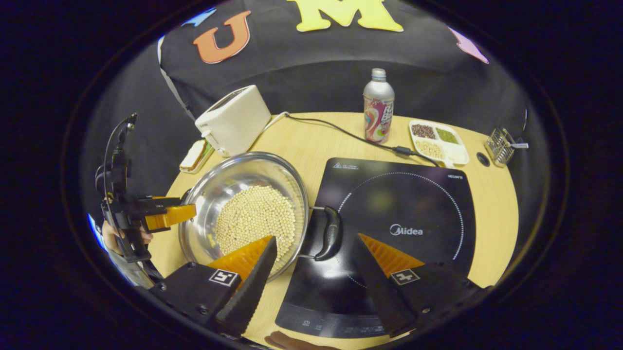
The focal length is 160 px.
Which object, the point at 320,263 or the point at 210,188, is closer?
the point at 320,263

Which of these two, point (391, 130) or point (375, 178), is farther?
point (391, 130)

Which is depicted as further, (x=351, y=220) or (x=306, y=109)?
(x=306, y=109)

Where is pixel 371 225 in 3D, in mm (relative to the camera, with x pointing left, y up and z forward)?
(-69, -62, 167)

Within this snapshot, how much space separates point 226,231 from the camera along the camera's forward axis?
234mm

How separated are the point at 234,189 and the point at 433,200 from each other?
1.089 ft

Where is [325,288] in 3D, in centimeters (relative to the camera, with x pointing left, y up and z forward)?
(-1.4, -13.8, 13.1)

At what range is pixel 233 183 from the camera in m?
0.276

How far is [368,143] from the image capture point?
30.7 cm

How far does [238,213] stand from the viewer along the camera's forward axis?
24.8 cm

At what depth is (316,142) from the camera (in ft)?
1.144

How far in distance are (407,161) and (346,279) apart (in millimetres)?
245

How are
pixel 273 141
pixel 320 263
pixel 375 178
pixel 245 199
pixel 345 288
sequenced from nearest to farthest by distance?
1. pixel 345 288
2. pixel 320 263
3. pixel 375 178
4. pixel 245 199
5. pixel 273 141

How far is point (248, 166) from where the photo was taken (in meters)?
0.261

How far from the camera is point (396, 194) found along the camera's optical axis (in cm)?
18.2

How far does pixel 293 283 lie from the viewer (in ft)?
0.470

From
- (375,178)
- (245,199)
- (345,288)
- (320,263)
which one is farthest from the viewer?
(245,199)

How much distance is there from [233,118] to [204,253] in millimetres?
346

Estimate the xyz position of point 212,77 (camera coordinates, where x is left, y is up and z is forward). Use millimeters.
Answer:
(403, 462, 393)

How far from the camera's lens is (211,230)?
0.784 ft

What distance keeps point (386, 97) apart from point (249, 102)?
0.343m

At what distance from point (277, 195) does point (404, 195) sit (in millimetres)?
188

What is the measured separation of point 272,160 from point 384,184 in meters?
0.166
